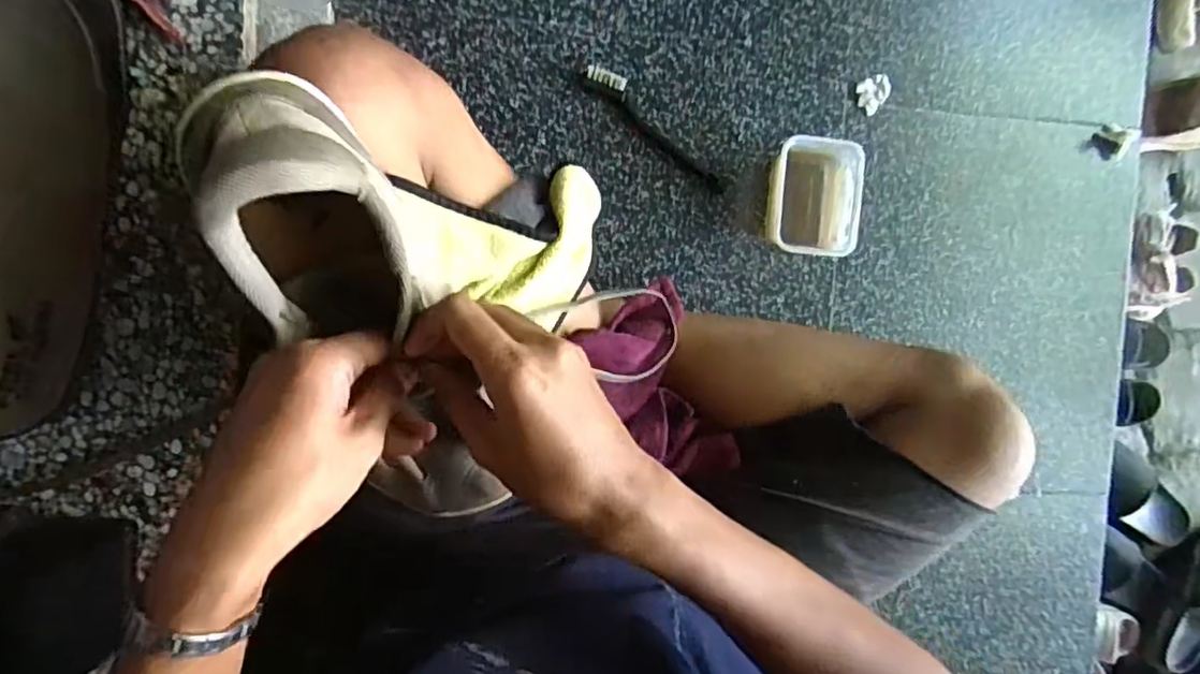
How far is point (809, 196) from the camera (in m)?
0.61
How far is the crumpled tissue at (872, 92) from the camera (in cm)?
82.3
